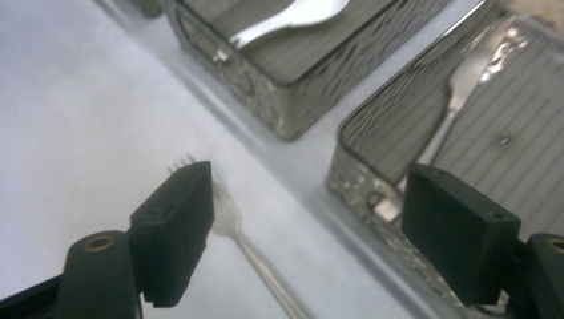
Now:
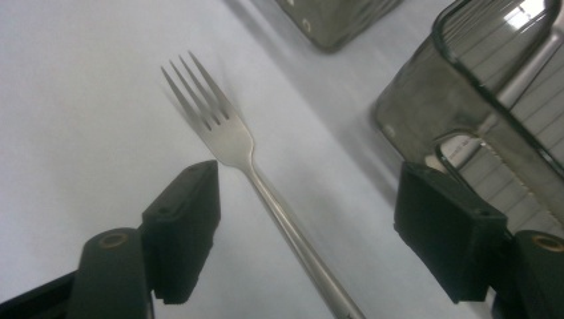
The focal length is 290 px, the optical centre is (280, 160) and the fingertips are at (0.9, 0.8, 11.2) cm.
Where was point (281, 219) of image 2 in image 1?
[265, 273]
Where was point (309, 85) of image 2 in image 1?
[278, 167]
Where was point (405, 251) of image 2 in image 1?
[368, 290]
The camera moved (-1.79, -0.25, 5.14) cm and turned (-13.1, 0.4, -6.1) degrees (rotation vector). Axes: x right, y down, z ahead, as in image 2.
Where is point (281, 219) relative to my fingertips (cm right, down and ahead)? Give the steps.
In image 1: (265, 273)
Lens distortion: small
Without the rotation = (265, 273) rotated by (13.1, -0.4, 6.1) degrees = (256, 200)
Shift in x = 256 - 281 = -25 px
Pixels from centre = 256 - 280 = -24 px
Depth = (focal length * move right - pixels from centre * move ahead) / shift = (290 * (-1.79) - (-24) * 5.14) / (-25) = (-519.1 - (-123.36)) / (-25) = -395.74 / (-25) = 15.8 cm
Right of the camera = (x - centre x) * depth / focal length = (281 - 280) * 15.8 / 290 = 0.1 cm
Down from the camera = (y - centre y) * depth / focal length = (219 - 160) * 15.8 / 290 = 3.2 cm
From the fingertips = (right, down, depth) - fingertips = (0.1, 3.2, 15.8) - (0.9, 0.8, 11.2) = (-0.8, 2.4, 4.6) cm
Is that point where the fingertips would close? no
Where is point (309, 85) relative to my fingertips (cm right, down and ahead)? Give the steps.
In image 1: (278, 167)
Lens distortion: small
Without the rotation = (278, 167) rotated by (13.1, -0.4, 6.1) degrees = (279, 100)
Shift in x = 279 - 309 = -30 px
Pixels from centre = 279 - 280 = -1 px
Depth = (focal length * move right - pixels from centre * move ahead) / shift = (290 * (-1.79) - (-1) * 5.14) / (-30) = (-519.1 - (-5.14)) / (-30) = -513.96 / (-30) = 17.1 cm
Right of the camera = (x - centre x) * depth / focal length = (309 - 280) * 17.1 / 290 = 1.7 cm
Down from the camera = (y - centre y) * depth / focal length = (85 - 160) * 17.1 / 290 = -4.4 cm
From the fingertips = (right, down, depth) - fingertips = (1.7, -4.4, 17.1) - (0.9, 0.8, 11.2) = (0.8, -5.2, 5.9) cm
Is that point where the fingertips would close? no
